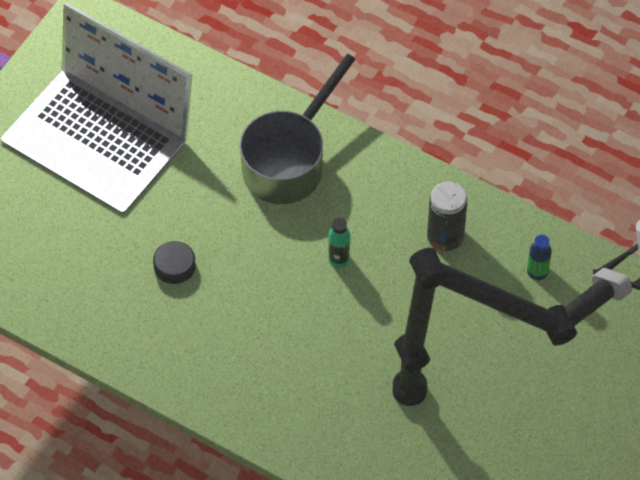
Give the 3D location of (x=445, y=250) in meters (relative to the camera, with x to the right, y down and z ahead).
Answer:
(0.253, 0.021, 5.018)

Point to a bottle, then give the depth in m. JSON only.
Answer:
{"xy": [539, 258], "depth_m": 4.922}

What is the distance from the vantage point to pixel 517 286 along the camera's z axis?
16.346 ft

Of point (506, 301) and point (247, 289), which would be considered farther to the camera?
point (247, 289)

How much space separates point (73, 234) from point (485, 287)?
96.7 centimetres

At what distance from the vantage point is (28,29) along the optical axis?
252.07 inches

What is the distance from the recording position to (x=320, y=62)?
249.88 inches

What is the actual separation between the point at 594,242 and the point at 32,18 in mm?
1983

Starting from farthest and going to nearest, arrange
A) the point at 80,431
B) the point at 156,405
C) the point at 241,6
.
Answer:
the point at 241,6, the point at 80,431, the point at 156,405

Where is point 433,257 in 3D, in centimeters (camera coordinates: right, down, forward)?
(20.4, 3.1, 446.6)

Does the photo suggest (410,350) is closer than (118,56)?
Yes

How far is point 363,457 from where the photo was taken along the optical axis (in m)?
4.779

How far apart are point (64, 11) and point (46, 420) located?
112.9cm

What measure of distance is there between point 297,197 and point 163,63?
385 millimetres

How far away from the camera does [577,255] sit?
197.68 inches

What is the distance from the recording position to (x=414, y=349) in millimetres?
4676

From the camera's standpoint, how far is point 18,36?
6.391m

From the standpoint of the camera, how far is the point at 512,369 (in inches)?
192.18
